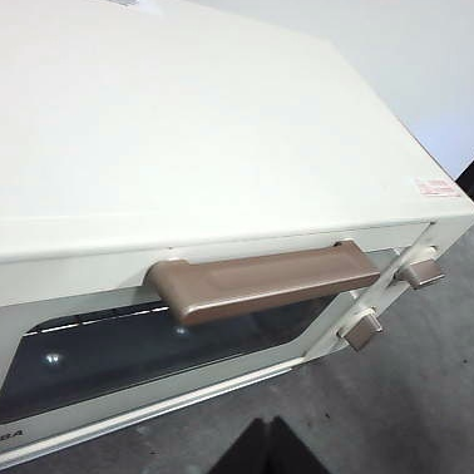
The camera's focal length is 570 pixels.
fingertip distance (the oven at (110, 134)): 0.175 m
